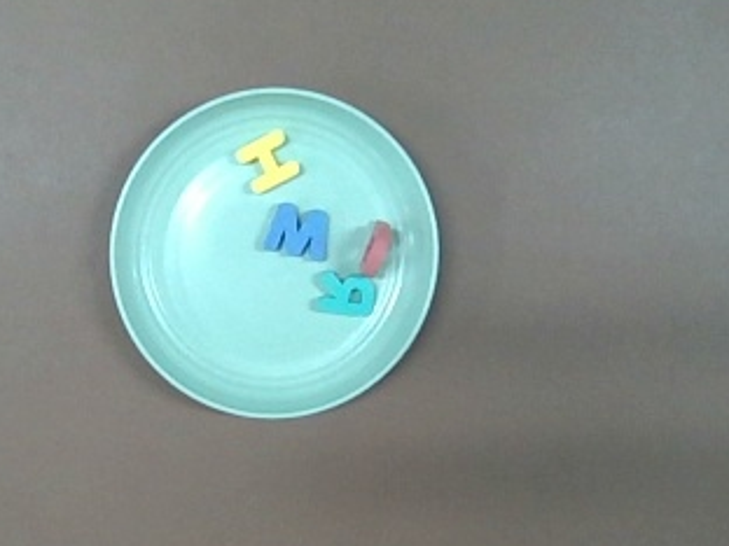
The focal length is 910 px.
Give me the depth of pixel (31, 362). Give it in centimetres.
56.3 cm.
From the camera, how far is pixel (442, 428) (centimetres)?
The depth is 60.2 cm.
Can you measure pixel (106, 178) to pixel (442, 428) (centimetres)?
That's roughly 27.0 cm.
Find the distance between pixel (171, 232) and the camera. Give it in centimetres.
Maybe 56.6 cm.
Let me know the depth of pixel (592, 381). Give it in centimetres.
61.4 cm.
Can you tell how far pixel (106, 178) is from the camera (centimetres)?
The depth is 56.4 cm.
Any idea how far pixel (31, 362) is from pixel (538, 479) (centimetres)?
About 34.4 cm apart.
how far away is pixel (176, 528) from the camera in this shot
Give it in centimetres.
Its depth is about 58.1 cm.
